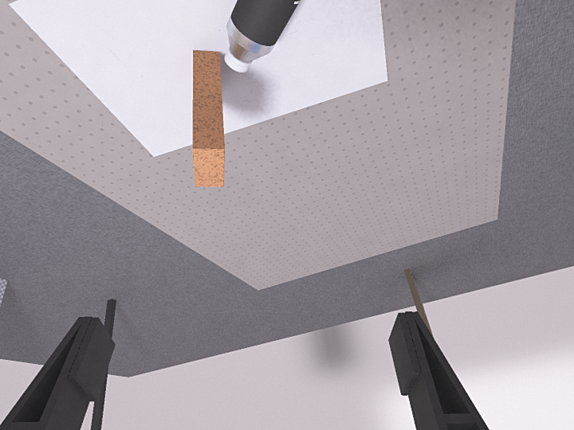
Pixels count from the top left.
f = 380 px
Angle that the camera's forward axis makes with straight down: 58 deg
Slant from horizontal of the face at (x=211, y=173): 0 deg
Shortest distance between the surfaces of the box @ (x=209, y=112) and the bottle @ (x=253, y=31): 1.1 centimetres
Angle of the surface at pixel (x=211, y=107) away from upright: 0 deg
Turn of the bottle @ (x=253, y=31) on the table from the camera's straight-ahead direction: 35 deg
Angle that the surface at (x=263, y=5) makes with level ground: 23 deg
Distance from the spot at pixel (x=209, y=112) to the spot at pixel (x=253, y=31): 9.4 centimetres
